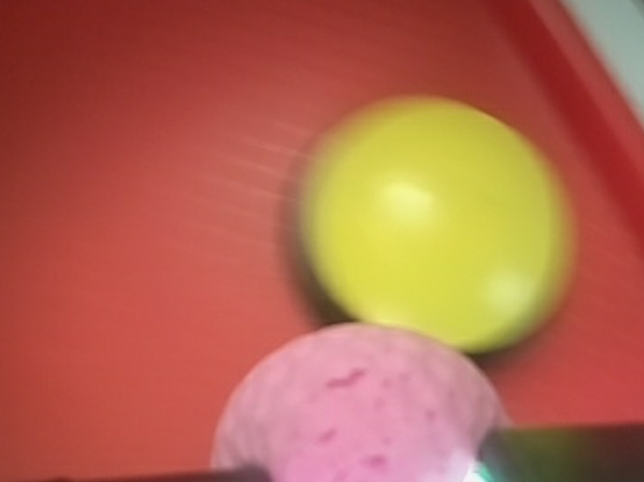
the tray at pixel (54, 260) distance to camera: 20.1 centimetres
